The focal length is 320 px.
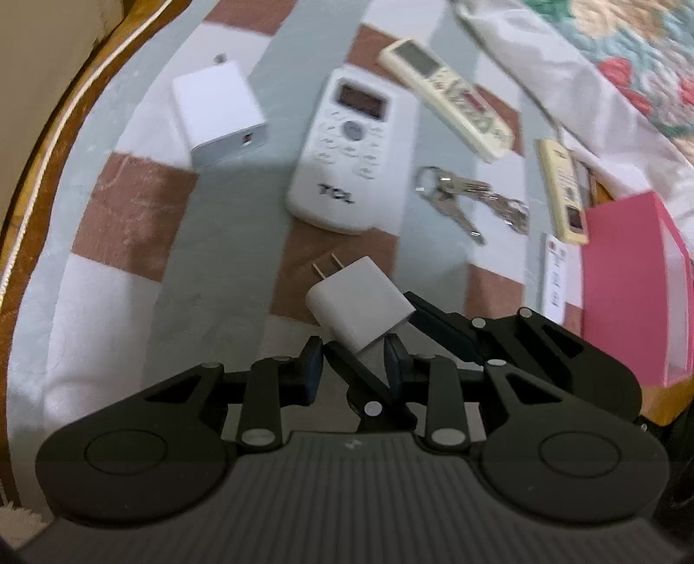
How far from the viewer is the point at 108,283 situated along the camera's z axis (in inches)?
5.74

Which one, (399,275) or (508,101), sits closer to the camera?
(399,275)

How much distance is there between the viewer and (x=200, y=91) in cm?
15.5

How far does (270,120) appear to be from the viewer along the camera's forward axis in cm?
19.8

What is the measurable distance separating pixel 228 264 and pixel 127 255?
6.2 centimetres

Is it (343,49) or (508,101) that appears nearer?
(343,49)

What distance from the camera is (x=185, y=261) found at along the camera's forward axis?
0.17 meters

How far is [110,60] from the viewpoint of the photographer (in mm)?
157

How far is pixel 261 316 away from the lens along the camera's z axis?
17.6 centimetres

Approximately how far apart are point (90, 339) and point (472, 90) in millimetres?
356

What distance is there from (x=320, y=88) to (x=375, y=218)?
10.8 cm

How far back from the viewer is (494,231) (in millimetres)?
254

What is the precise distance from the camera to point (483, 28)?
0.25 meters

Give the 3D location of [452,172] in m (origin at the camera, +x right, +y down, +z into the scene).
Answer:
(0.082, -0.077, 0.246)

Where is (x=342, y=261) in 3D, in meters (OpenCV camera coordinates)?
(-0.005, -0.004, 0.200)

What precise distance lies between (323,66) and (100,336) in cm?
24.4

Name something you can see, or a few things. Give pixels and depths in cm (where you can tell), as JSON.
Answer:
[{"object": "small white plug adapter", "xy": [362, 302], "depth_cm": 15.2}, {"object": "pink box", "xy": [633, 282]}, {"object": "larger white charger", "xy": [219, 113], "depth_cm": 15.8}, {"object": "white TCL remote", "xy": [347, 152], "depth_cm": 19.4}, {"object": "cream remote", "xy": [447, 98], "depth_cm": 24.1}, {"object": "white card", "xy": [558, 278], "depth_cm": 27.3}]
